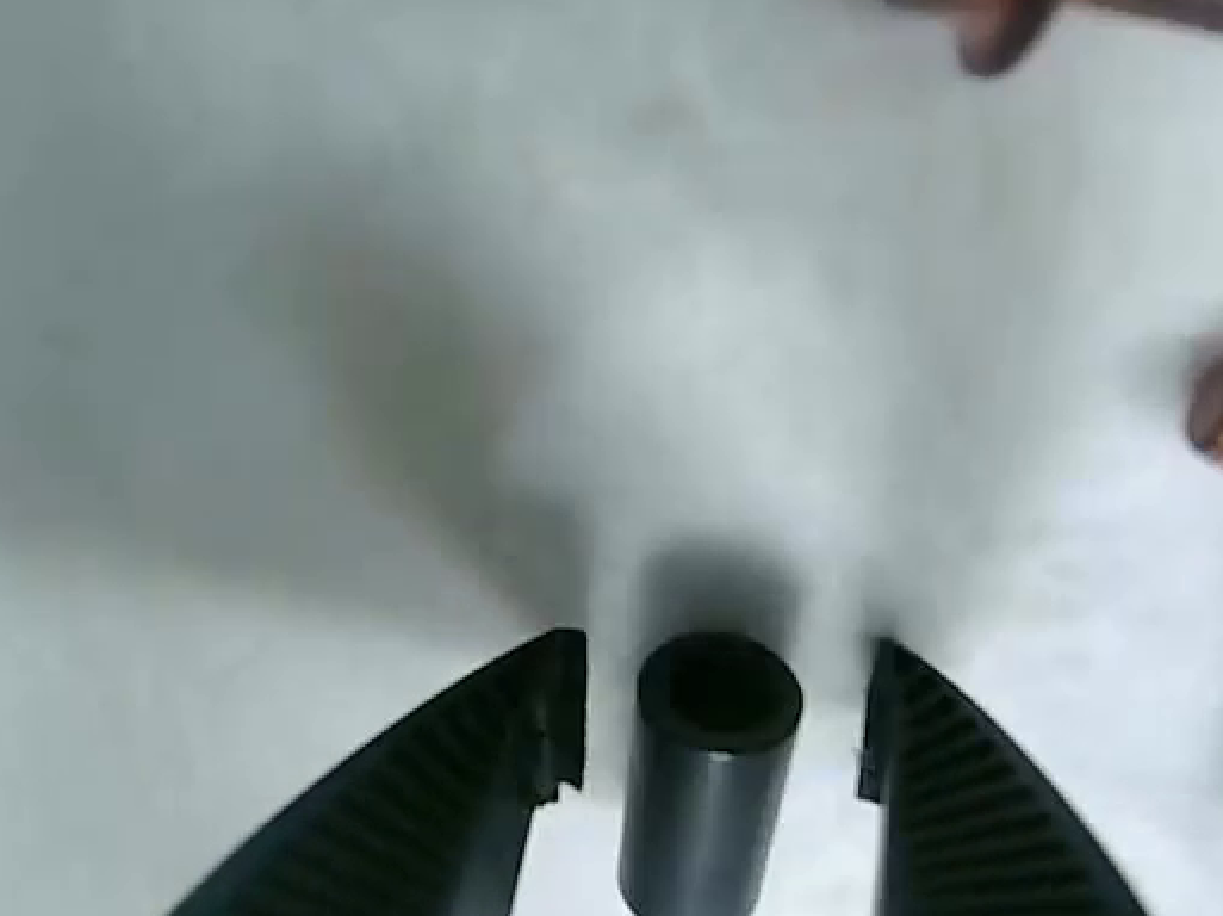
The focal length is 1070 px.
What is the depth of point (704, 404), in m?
0.11
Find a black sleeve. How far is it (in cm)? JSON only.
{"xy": [706, 778], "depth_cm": 12.1}
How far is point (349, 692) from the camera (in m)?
0.14
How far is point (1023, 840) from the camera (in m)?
0.10
